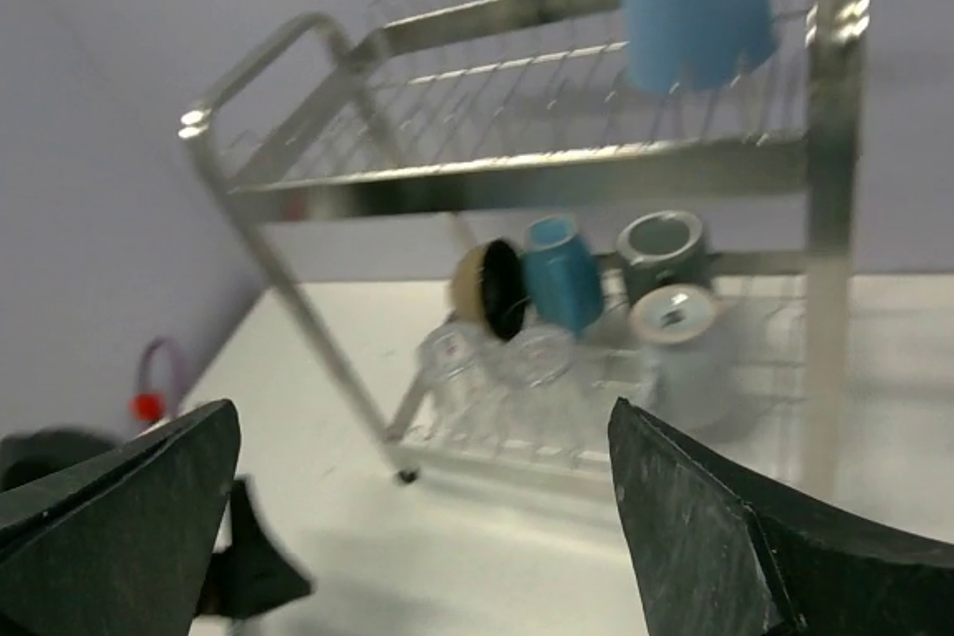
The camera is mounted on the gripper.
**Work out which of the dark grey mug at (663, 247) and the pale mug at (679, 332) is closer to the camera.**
pale mug

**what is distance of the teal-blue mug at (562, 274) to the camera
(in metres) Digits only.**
0.630

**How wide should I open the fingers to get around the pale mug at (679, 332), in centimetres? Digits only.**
7.5

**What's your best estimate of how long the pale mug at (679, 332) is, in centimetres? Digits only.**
12.4

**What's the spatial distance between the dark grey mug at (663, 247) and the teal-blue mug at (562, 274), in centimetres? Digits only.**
9.6

